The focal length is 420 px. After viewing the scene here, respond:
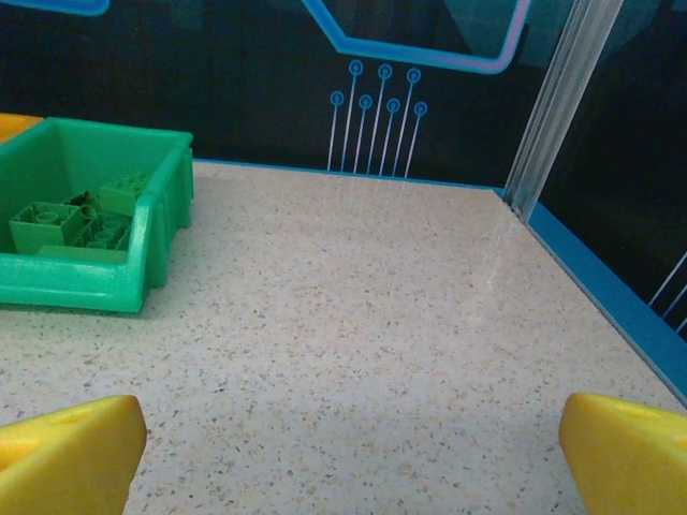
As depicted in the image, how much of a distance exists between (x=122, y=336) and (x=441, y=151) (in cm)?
46.6

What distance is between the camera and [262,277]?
13.55 inches

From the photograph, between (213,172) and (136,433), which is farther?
(213,172)

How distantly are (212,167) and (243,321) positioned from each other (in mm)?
276

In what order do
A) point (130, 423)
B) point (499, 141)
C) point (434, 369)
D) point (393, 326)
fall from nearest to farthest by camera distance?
point (130, 423)
point (434, 369)
point (393, 326)
point (499, 141)

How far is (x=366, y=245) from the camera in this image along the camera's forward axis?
0.41 m

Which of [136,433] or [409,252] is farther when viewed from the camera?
[409,252]

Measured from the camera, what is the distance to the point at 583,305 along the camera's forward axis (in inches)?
14.82

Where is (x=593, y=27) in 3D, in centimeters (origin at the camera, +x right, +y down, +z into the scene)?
(28.9, -27.4, 48.5)

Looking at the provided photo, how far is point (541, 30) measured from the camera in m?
0.51

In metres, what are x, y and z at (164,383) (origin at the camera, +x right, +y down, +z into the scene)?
(-0.106, 0.072, 0.246)

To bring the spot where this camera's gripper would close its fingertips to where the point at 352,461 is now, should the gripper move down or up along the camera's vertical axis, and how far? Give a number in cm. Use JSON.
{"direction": "down", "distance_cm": 7.2}

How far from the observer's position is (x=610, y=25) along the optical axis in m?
0.47

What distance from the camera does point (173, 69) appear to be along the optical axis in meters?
0.49

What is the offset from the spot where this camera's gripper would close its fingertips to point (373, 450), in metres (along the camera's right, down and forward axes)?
(0.014, 0.069, 0.137)

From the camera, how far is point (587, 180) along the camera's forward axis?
1.661ft

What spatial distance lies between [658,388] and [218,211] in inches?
15.80

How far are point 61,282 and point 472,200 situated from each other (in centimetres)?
45.5

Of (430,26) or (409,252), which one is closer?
(409,252)

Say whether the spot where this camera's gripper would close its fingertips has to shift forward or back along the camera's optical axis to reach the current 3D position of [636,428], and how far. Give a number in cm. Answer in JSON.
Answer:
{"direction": "back", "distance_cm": 2.1}

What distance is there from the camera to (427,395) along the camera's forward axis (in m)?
0.27

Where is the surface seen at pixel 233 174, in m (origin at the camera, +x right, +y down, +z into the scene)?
(-0.134, -0.105, 0.504)

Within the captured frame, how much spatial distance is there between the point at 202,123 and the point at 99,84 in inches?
4.80

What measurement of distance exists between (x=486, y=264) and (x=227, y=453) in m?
0.30

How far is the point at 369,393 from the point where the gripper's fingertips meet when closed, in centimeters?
17.6

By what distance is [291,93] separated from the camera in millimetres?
521

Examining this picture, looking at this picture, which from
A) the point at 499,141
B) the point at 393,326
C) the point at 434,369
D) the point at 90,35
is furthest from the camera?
the point at 499,141
